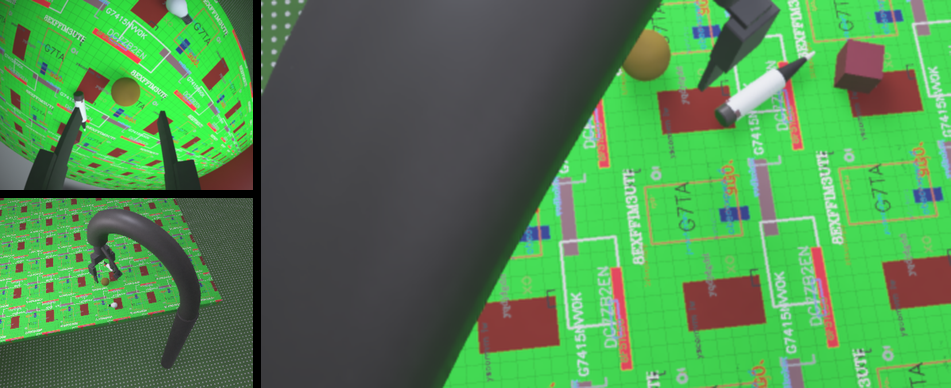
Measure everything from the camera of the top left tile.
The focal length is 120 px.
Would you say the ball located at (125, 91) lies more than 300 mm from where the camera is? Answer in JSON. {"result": false}
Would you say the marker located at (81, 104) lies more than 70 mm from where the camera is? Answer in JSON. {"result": true}
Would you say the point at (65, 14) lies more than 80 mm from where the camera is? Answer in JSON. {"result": true}
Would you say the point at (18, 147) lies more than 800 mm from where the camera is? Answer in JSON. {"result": false}
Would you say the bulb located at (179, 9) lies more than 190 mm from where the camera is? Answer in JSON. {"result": false}
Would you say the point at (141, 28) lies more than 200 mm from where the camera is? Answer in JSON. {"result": false}
